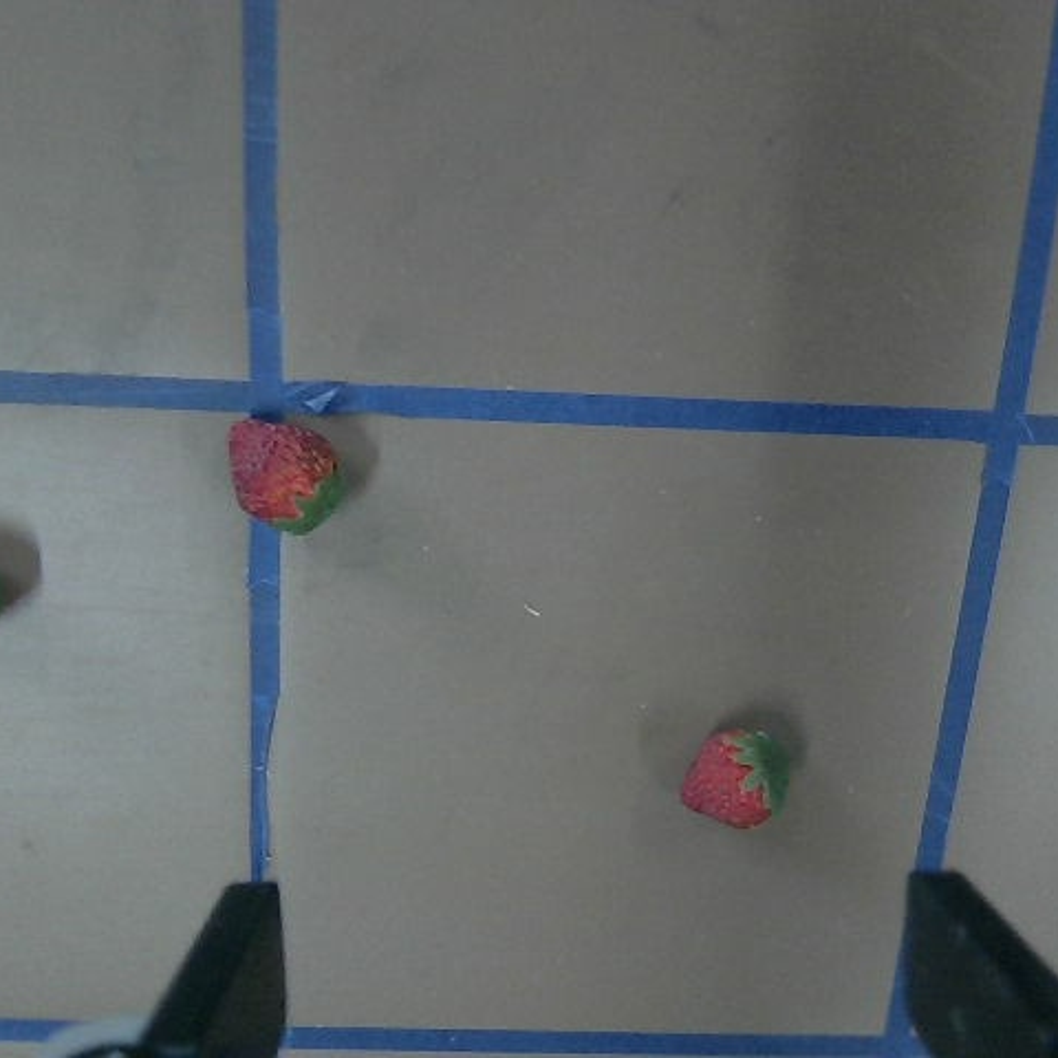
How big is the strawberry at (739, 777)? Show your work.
True span ≈ 3.1 cm
Endpoints: (721, 821), (758, 732)
Span in pixels = sqrt((758 - 721)^2 + (821 - 732)^2) = 96 px
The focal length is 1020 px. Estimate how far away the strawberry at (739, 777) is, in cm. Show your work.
Depth = focal length * true span / span in pixels = 1020 * 3.1 / 96 = 32.9 cm
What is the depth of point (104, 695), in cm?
34.3
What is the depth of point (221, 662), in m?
0.341
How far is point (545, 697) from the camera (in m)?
0.347
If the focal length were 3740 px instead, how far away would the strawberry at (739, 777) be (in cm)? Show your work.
Depth = focal length * true span / span in pixels = 3740 * 3.1 / 96 = 120.8 cm
